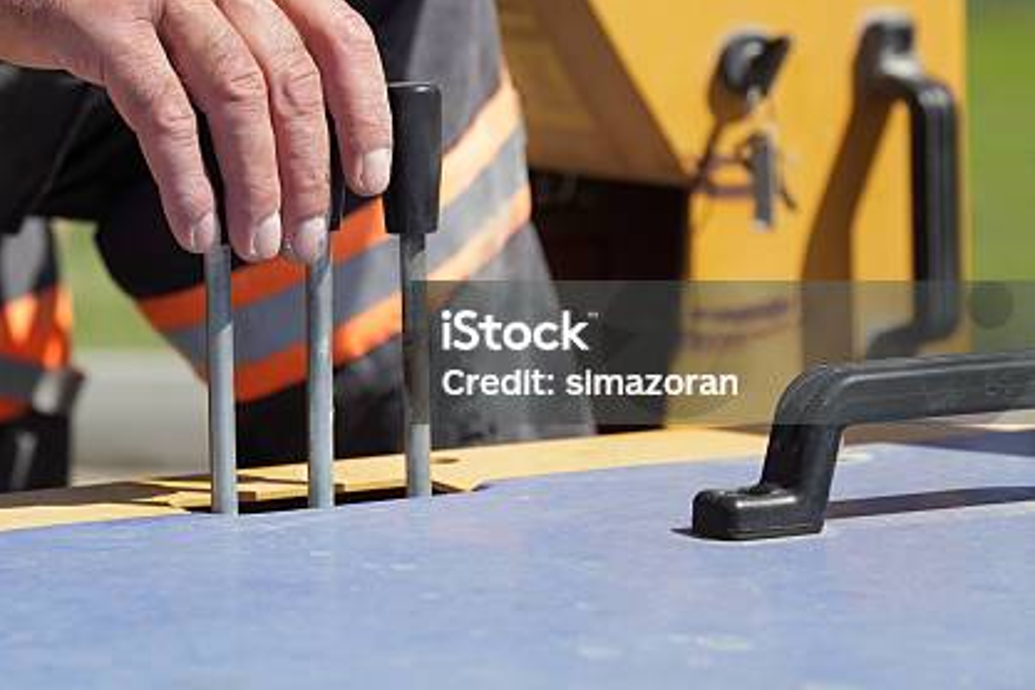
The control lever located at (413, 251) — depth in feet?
4 feet
